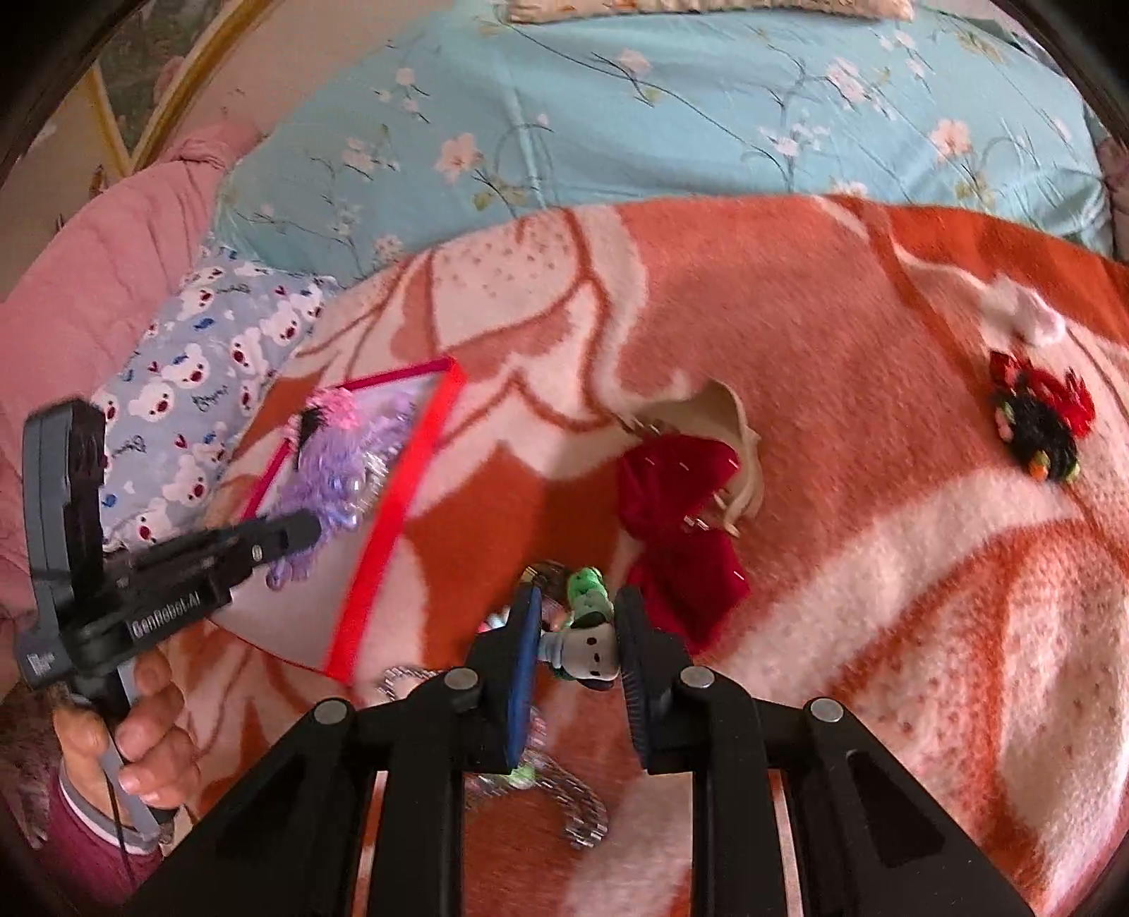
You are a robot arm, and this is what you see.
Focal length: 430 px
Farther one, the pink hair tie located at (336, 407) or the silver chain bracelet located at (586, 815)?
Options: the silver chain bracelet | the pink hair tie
the pink hair tie

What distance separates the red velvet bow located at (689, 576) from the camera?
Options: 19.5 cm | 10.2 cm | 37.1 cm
19.5 cm

